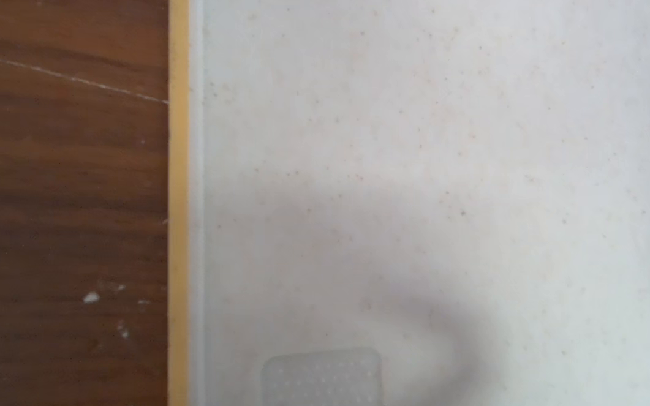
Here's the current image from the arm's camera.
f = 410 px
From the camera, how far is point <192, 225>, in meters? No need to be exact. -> 0.10 m
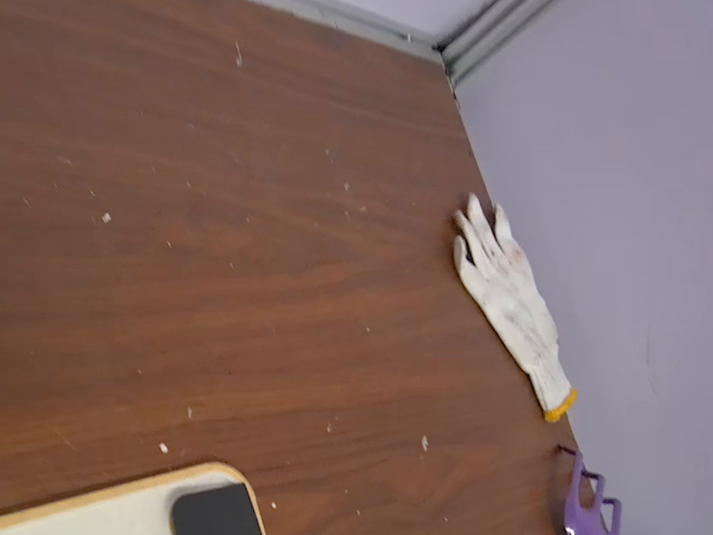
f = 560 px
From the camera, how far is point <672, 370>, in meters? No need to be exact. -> 0.61 m
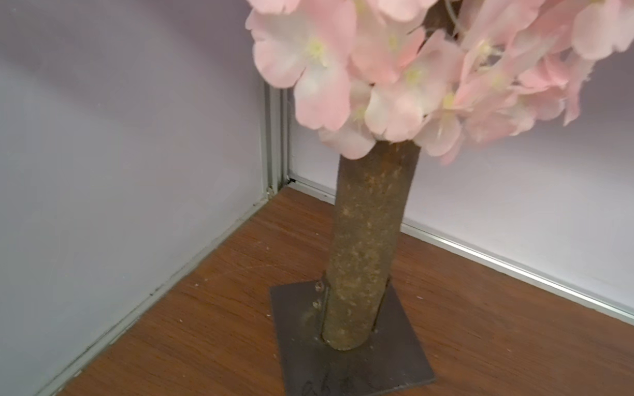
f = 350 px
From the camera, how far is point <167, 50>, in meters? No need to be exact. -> 0.36 m
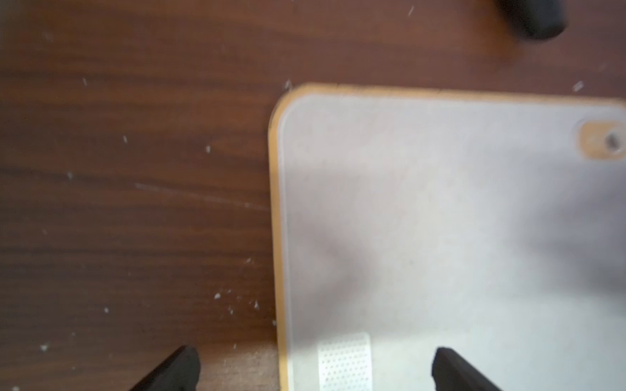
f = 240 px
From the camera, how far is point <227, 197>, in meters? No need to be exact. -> 0.13 m
